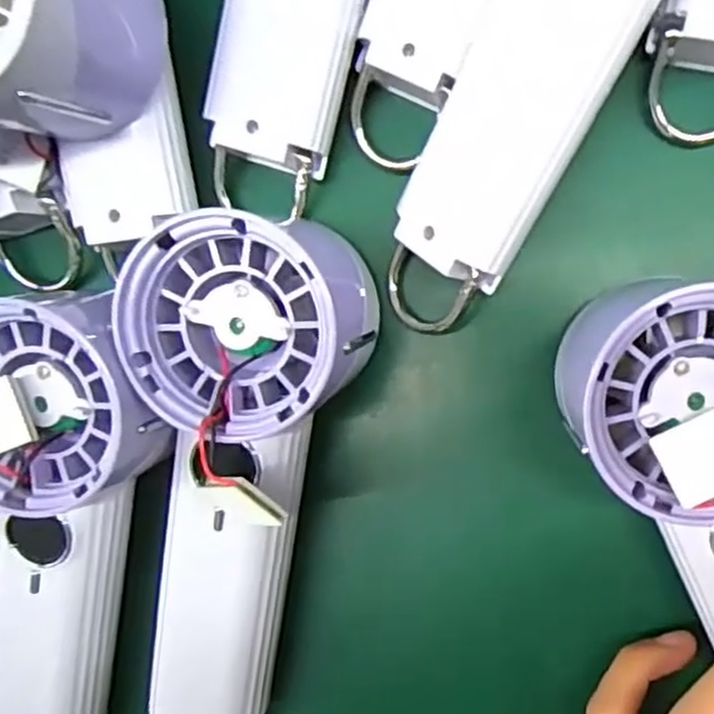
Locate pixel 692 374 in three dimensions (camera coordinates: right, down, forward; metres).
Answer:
(0.091, 0.005, 0.190)

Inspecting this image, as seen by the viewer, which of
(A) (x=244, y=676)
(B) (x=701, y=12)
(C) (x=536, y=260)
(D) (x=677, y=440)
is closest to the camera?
(D) (x=677, y=440)

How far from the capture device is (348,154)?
0.848 ft

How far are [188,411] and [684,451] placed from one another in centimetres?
13.9

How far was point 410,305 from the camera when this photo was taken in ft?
0.85

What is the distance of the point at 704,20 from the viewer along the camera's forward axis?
21.4 centimetres

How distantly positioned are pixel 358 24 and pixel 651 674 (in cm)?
22.7

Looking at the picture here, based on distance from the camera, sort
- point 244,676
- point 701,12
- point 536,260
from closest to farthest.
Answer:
point 701,12 → point 244,676 → point 536,260

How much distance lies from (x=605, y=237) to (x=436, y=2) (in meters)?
0.10

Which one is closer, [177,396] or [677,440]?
[677,440]

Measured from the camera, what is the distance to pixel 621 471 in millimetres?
188

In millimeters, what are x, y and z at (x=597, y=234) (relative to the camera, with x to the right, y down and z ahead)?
(87, -44, 261)

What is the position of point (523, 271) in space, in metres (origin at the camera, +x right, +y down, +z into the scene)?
(0.061, -0.030, 0.263)

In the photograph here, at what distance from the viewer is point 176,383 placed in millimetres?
220

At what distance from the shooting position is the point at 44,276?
292 millimetres

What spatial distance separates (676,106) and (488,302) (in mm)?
88

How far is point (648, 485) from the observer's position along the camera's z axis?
190 mm

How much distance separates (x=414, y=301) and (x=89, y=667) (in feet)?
0.55

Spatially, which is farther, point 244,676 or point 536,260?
point 536,260

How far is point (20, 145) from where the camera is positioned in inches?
9.79

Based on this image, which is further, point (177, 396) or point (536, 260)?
point (536, 260)

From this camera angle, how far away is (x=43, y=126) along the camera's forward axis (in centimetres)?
23.8

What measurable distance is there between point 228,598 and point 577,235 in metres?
0.17
